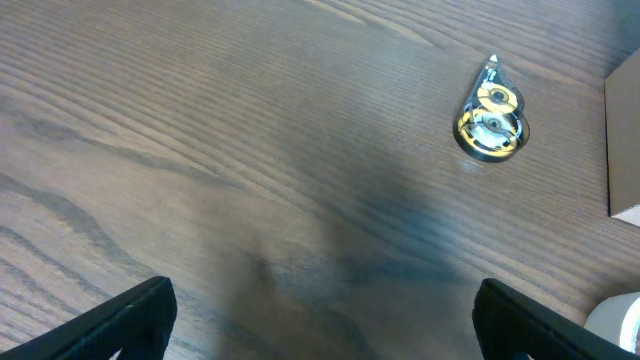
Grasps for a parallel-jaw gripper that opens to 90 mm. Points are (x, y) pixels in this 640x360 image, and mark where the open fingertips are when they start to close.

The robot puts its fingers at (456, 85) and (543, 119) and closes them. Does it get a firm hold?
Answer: Yes

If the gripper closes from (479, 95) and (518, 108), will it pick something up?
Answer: No

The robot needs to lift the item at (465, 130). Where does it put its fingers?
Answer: [[449, 92], [544, 149]]

